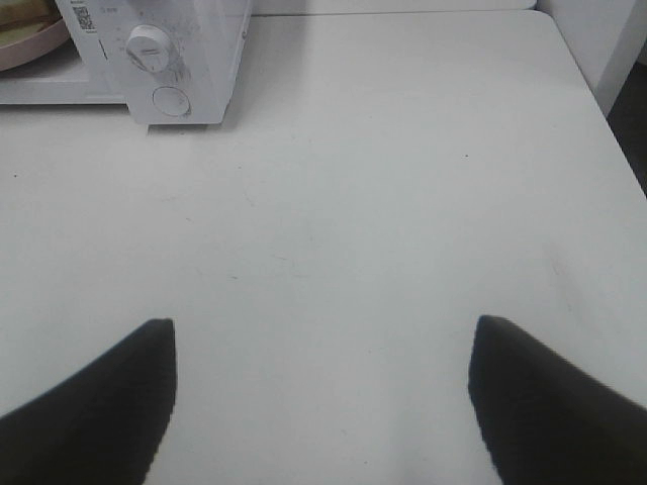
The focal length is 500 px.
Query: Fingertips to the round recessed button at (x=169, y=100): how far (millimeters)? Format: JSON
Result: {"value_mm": 438}
